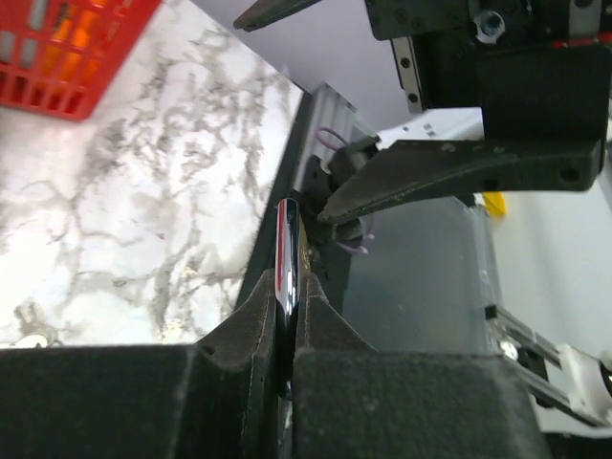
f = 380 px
What's the distance from my viewpoint to the spot at pixel (402, 316)? In millimeters, please.
619
Quick one: depth of the shiny bar located at (288, 252)? In millimeters, please.
122
What's the depth of the spot at pixel (402, 277) in this frame? In millimeters, please.
658
